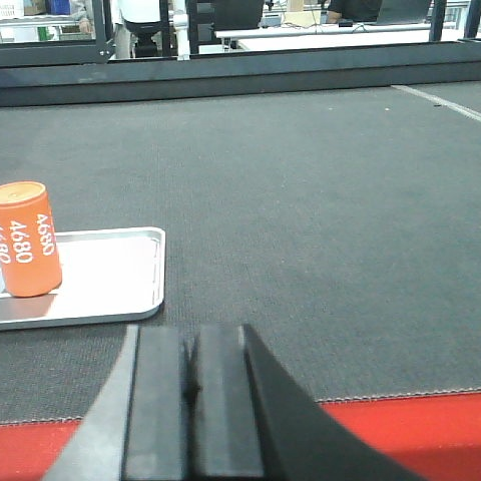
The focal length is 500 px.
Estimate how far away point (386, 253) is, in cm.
43.1
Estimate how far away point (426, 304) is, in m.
0.36
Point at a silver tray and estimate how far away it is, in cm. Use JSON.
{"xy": [115, 282], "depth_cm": 41.0}
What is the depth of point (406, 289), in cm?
37.9
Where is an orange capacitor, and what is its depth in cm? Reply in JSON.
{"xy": [22, 239], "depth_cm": 37.6}
